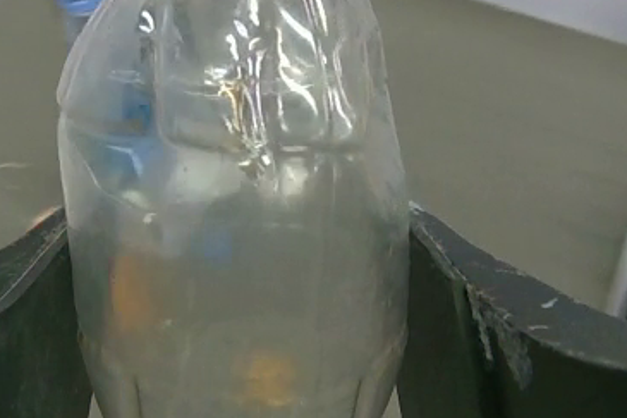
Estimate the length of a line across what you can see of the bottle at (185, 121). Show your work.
True size ≈ 5.3 cm
Edges: (60, 125), (393, 115)
Size in the image = √((393 − 60)² + (125 − 115)²) = 333 px
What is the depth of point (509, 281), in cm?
9.3
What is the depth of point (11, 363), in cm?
8.6
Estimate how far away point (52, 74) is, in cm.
70.5
